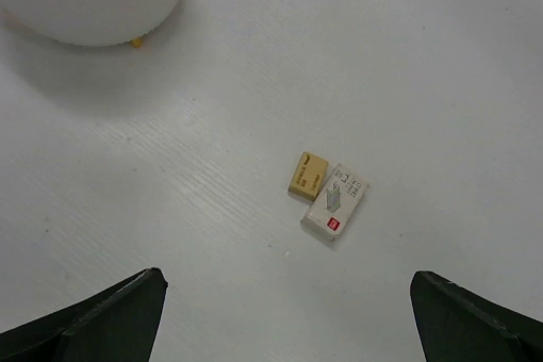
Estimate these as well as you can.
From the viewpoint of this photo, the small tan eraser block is 33 cm away.
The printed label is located 18 cm from the end effector's fingertips.
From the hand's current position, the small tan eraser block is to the right.
